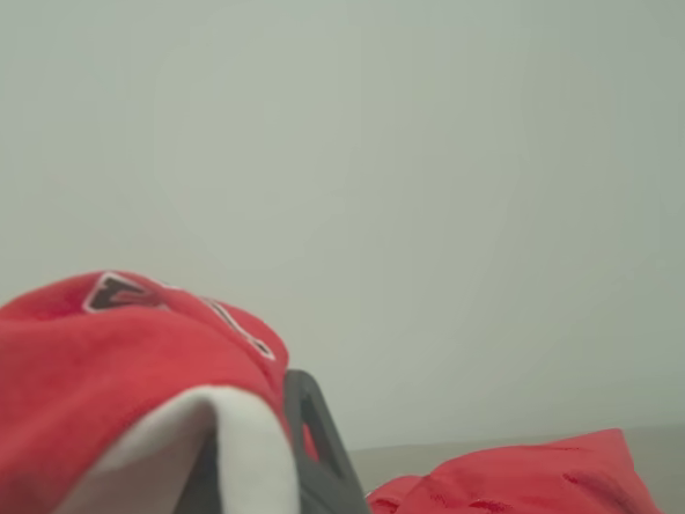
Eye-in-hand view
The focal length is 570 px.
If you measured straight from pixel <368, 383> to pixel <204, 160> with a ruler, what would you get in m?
0.341 m.
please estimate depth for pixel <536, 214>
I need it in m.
0.731 m.
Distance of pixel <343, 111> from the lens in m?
0.637 m.
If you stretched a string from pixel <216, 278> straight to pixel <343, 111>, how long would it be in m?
0.231 m.
